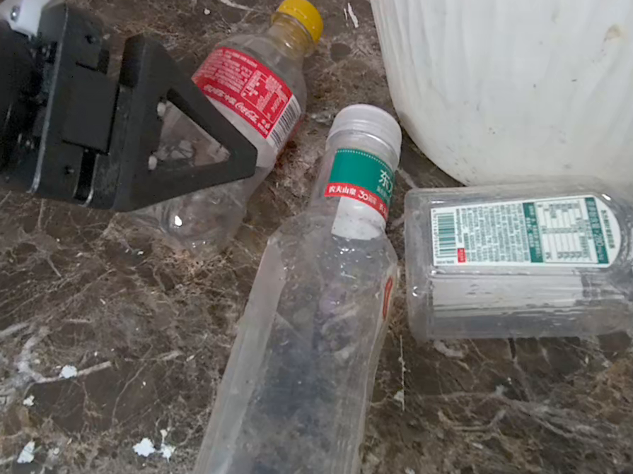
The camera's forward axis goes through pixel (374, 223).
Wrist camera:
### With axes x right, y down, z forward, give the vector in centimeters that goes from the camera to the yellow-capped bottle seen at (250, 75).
(-6.9, -7.6, 25.2)

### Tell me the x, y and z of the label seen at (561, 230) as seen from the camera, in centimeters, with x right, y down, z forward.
(7.5, 0.1, 19.7)

